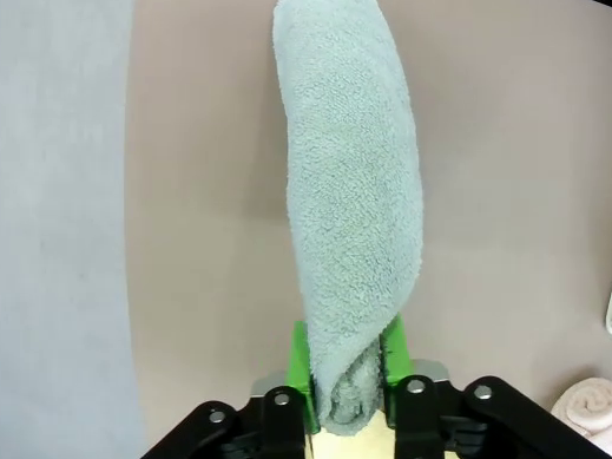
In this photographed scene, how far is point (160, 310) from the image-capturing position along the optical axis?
35.3cm

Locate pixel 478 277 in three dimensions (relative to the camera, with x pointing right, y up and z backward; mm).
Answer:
(136, -38, -317)

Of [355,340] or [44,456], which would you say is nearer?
[355,340]

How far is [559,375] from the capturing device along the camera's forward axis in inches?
13.16

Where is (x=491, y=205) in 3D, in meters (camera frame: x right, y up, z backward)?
(0.139, 0.017, -0.301)

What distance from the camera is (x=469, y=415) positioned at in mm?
98

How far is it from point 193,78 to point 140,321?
0.704 feet

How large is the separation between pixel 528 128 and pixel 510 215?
0.068 meters

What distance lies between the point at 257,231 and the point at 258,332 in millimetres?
87

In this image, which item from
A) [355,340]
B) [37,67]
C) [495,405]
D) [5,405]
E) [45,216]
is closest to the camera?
[495,405]

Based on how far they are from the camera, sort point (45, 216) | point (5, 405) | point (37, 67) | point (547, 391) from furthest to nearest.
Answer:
point (5, 405) > point (45, 216) > point (37, 67) > point (547, 391)

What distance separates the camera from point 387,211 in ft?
0.462

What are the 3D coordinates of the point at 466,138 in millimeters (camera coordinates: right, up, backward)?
(116, 65, -290)

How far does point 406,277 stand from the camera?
13.5cm

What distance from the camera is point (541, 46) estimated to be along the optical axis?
26.4 cm

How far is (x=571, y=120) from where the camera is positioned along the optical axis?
0.906 feet

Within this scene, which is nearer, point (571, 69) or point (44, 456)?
point (571, 69)

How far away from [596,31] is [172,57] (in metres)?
0.332

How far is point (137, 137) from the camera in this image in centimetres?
31.4

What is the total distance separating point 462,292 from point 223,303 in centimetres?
19.4

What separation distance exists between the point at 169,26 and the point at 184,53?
0.026 metres

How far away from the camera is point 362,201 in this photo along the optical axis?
0.142 m

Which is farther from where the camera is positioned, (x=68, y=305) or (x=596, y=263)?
(x=68, y=305)
